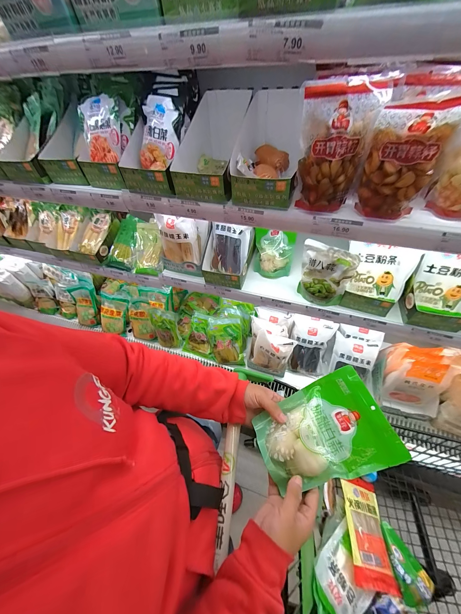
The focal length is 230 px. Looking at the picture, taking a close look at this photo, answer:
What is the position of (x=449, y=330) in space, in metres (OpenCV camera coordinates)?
(0.597, 0.064, 0.635)

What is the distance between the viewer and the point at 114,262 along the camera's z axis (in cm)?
94.4

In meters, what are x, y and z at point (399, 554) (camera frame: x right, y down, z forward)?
(0.467, 0.684, 0.642)

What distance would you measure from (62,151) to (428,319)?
1.181 m

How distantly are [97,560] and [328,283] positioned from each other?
67.6 centimetres

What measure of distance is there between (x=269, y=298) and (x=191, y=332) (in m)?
0.459

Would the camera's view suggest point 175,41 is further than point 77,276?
No

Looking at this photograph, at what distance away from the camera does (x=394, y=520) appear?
707mm

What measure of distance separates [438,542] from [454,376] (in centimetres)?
47.3

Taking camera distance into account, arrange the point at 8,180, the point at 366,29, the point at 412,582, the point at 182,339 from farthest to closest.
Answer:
the point at 182,339 > the point at 8,180 > the point at 412,582 > the point at 366,29

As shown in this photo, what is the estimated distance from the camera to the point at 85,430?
0.218 meters

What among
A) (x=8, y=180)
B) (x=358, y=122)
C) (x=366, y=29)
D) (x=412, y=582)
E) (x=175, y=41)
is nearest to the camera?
(x=366, y=29)

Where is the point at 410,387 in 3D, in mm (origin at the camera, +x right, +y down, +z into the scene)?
(609, 273, 786)

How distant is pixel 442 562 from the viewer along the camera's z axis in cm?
64.5

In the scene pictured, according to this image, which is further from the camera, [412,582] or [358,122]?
[412,582]

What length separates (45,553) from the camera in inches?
6.20

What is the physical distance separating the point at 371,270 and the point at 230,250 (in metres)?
0.425

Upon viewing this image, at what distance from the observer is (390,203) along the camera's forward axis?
1.452 ft

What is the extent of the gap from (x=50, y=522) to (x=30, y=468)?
0.041 metres

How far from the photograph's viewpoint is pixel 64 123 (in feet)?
2.226

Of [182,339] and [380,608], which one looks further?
[182,339]

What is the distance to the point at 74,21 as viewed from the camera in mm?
374

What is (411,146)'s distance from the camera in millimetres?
385
